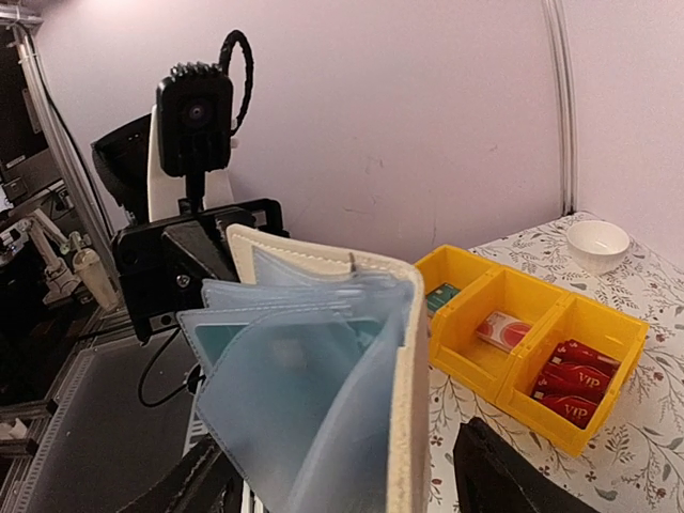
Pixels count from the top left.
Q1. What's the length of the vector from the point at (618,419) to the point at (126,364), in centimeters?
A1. 85.0 cm

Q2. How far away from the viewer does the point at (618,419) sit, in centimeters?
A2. 31.3 cm

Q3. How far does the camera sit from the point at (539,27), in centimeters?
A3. 58.4 cm

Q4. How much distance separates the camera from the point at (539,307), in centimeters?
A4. 46.2 cm

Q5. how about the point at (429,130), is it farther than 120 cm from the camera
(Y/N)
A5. N

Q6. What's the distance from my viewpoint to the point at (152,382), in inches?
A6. 23.1 in

